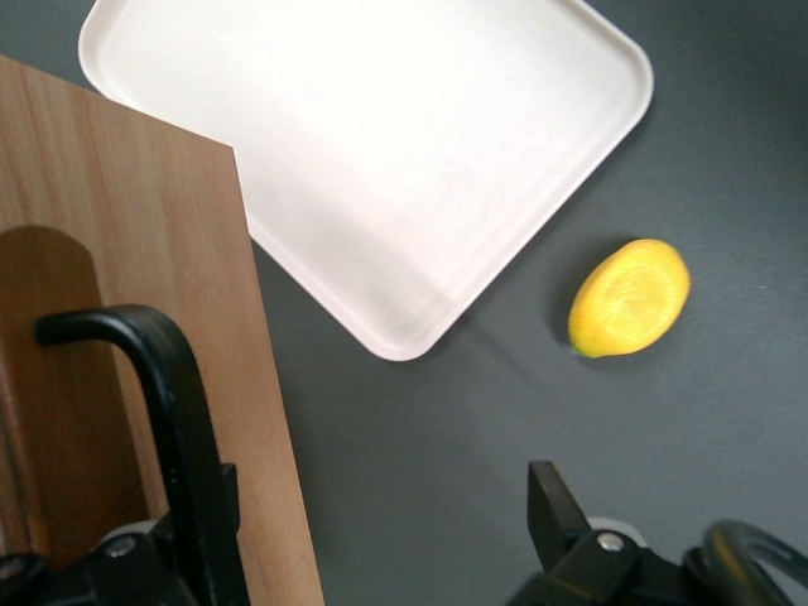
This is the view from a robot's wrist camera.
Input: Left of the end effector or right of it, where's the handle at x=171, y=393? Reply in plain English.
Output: Left.
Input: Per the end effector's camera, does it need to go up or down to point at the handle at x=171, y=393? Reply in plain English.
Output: Direction: up.
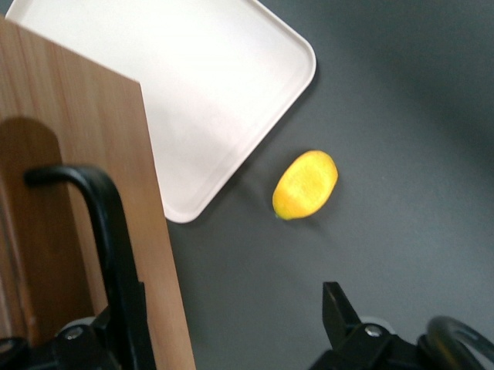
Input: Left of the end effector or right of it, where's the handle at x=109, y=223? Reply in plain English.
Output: Left.
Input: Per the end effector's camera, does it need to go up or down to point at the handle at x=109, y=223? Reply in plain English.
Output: Direction: up.
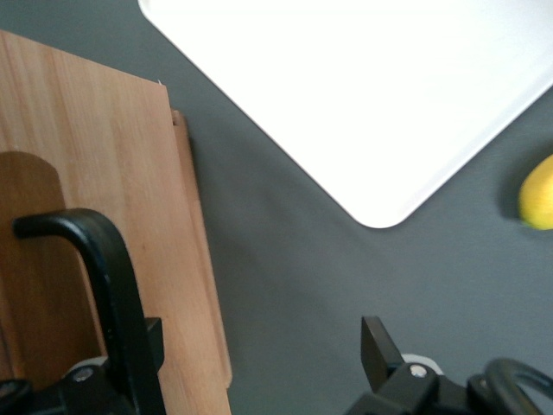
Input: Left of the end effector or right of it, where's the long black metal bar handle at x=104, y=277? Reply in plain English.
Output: Left.
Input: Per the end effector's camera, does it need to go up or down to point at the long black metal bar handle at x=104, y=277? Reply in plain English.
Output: Direction: up.
